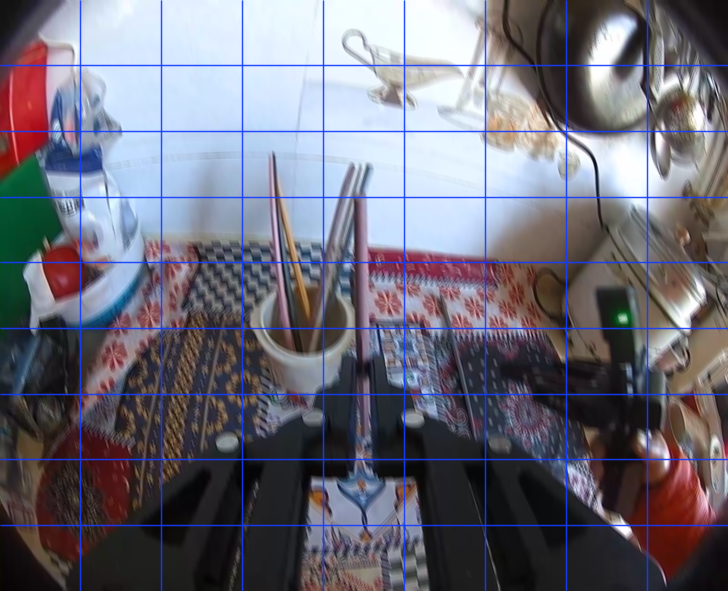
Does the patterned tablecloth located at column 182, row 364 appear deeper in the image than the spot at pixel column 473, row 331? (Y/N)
N
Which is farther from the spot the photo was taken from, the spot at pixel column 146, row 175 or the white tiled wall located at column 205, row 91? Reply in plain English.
Of the spot at pixel column 146, row 175 and the white tiled wall located at column 205, row 91, the one farther from the camera is the spot at pixel column 146, row 175.
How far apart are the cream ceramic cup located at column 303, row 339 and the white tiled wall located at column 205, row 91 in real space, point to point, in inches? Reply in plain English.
The straight-line distance between the cream ceramic cup located at column 303, row 339 and the white tiled wall located at column 205, row 91 is 12.0 in.
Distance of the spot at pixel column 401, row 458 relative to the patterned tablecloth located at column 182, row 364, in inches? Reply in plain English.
A string stretched from the patterned tablecloth located at column 182, row 364 to the spot at pixel column 401, row 458 would measure 12.3 in.
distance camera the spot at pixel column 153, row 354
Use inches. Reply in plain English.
The distance between the lens and the spot at pixel column 153, row 354 is 10.8 in.
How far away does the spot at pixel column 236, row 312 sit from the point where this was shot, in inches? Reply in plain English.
In camera coordinates, the spot at pixel column 236, row 312 has a depth of 13.5 in.
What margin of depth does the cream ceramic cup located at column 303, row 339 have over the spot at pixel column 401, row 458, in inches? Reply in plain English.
The extra depth of the cream ceramic cup located at column 303, row 339 over the spot at pixel column 401, row 458 is 8.3 in.
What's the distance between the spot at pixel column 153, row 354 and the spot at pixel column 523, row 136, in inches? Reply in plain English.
The vector from the spot at pixel column 153, row 354 to the spot at pixel column 523, row 136 has a length of 21.9 in.
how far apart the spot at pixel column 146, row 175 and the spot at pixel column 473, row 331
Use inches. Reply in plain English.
A straight line from the spot at pixel column 146, row 175 to the spot at pixel column 473, row 331 would be 20.9 in long.
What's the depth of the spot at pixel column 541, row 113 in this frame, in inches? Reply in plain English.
Relative to the camera, the spot at pixel column 541, row 113 sits at a depth of 10.0 in.
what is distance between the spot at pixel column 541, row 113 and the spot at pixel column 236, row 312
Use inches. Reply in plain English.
The estimated distance from the spot at pixel column 236, row 312 to the spot at pixel column 541, row 113 is 19.1 in.
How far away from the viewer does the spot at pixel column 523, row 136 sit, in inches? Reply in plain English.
Measured from the camera, the spot at pixel column 523, row 136 is 11.2 in away.
